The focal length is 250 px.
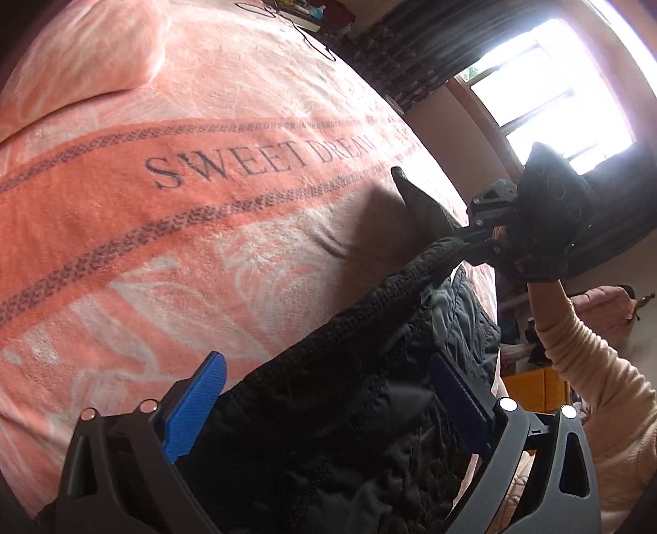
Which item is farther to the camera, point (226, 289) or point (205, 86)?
point (205, 86)

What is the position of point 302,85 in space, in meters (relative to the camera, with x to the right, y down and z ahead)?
(-0.049, -0.365, 0.370)

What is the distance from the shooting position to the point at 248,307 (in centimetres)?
17.3

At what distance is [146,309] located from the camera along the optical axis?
12.5 cm

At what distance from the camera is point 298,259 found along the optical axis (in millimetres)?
220

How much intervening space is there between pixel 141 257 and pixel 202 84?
0.823 ft

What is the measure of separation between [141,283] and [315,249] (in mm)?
156

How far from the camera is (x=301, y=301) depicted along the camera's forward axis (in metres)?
0.206

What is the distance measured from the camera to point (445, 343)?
0.305 m

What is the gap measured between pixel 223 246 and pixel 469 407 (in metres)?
0.180

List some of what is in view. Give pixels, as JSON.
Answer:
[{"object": "cream sleeve", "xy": [595, 369]}, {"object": "dark curtain", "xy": [410, 54]}, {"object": "bright window", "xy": [554, 90]}]

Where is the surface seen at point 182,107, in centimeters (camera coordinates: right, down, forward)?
(-15.6, -18.4, 19.0)

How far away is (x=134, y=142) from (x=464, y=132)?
2.512 metres

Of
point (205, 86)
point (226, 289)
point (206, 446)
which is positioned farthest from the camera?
point (205, 86)

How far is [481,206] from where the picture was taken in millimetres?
209

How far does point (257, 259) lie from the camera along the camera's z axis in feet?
0.629

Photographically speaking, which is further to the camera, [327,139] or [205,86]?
[327,139]

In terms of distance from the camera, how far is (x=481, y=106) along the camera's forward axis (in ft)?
5.228
